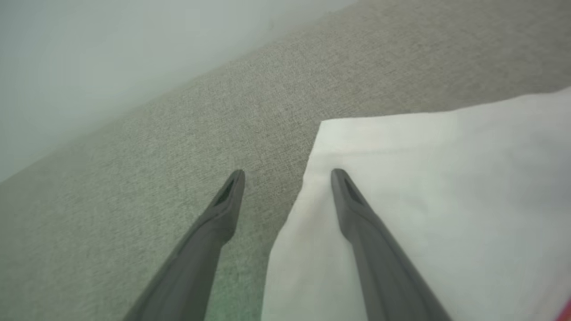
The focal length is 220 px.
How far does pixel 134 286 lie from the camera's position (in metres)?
0.098

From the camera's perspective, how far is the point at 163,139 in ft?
0.452

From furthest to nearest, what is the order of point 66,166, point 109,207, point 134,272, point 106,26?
point 106,26, point 66,166, point 109,207, point 134,272

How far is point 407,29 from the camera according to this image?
0.134 metres

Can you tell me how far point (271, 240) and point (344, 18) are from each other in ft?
0.536

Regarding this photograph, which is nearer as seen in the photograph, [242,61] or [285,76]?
[285,76]

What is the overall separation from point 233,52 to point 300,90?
20.6 centimetres

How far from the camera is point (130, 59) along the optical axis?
0.884ft

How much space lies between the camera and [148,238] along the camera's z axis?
0.107 metres

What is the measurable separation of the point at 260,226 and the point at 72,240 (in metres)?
0.115

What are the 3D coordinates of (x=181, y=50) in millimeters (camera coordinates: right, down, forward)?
(-141, -162, 284)

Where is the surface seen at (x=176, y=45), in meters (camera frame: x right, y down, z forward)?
(-0.144, -0.165, 0.278)

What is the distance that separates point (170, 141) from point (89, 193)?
62 mm

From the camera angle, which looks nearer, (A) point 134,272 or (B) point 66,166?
(A) point 134,272

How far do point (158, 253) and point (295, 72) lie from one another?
0.420 ft

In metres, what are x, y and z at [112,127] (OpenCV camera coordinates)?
(-0.135, -0.033, 0.163)

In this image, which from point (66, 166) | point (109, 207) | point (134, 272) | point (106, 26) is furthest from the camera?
point (106, 26)

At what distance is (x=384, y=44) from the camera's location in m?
0.131

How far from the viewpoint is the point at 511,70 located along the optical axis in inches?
4.06

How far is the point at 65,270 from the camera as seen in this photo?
111 millimetres

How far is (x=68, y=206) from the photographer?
13.2 cm

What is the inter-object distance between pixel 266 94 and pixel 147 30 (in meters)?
0.230

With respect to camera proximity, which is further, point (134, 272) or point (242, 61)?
point (242, 61)
